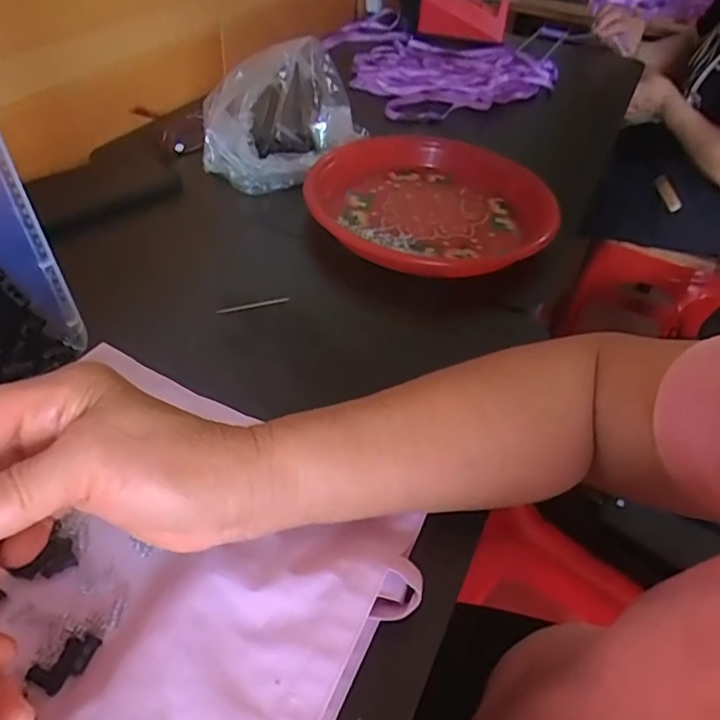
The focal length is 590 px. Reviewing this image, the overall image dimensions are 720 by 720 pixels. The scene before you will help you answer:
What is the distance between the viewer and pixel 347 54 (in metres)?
0.837

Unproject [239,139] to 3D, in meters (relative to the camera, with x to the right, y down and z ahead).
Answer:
(-0.112, -0.205, 0.549)

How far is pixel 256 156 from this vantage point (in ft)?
1.866

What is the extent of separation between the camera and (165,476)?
23.2cm

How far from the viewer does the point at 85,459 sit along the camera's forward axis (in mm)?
222

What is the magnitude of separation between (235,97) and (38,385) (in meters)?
0.414

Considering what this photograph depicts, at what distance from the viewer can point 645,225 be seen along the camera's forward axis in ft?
3.604

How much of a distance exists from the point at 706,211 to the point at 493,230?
2.279 feet

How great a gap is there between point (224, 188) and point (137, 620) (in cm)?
42.8

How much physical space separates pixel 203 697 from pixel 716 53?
4.139 ft

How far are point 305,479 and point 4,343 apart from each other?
0.784ft

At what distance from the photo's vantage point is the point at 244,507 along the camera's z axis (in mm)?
252

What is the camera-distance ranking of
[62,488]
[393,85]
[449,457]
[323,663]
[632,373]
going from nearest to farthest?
[62,488] < [323,663] < [449,457] < [632,373] < [393,85]

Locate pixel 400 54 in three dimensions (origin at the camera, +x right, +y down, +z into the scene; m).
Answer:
(0.061, -0.459, 0.887)

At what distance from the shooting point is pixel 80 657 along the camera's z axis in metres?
0.273

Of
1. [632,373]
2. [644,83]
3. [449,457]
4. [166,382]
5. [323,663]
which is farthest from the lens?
[644,83]

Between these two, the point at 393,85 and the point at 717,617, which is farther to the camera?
the point at 393,85

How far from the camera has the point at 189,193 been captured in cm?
58.2

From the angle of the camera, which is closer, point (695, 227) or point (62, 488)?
point (62, 488)

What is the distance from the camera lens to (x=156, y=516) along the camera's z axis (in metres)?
0.237

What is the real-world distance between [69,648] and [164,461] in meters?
0.119

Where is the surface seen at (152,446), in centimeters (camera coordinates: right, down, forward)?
(-8.2, 3.4, 23.3)

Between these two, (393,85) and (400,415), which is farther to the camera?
(393,85)
